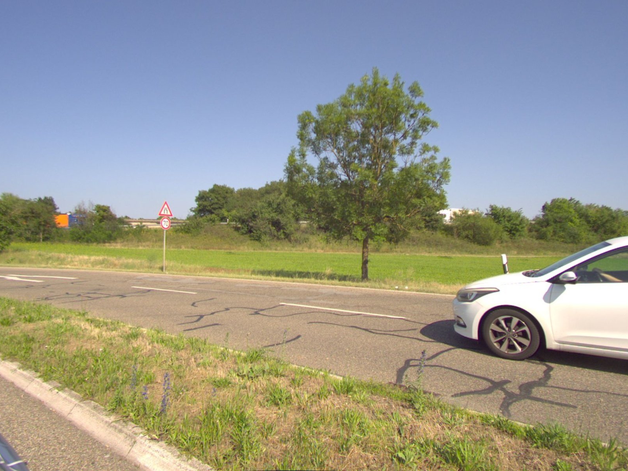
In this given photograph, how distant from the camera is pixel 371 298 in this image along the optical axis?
9624 millimetres

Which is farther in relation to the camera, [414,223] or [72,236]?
[72,236]

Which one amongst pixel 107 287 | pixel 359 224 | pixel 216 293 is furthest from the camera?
pixel 359 224

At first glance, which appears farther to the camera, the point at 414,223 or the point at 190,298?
the point at 414,223

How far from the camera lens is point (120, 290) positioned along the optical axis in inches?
462

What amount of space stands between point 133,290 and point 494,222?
59.0m

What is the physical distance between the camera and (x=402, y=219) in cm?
1455

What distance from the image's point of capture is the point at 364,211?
14142mm

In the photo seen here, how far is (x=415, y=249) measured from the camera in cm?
5724

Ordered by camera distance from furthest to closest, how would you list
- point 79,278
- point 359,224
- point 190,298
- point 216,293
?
point 79,278 > point 359,224 > point 216,293 > point 190,298

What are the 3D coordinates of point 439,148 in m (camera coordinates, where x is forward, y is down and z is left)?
(14.16, -3.02, -4.43)

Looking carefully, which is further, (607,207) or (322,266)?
(607,207)

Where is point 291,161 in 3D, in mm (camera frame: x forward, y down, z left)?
(14006, -2562, 810)

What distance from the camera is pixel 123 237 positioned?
6448cm

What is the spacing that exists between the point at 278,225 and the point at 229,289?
50.9 meters

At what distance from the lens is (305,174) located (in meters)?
15.2

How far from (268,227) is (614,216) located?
214ft

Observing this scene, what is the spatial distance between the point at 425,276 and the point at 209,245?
4079 centimetres

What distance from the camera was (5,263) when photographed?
89.8 feet

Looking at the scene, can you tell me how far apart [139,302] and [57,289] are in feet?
15.1

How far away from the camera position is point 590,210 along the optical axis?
7318 centimetres

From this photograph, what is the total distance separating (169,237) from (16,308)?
58.6m

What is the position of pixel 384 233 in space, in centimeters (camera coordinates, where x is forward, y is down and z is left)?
(1294, -7, -229)
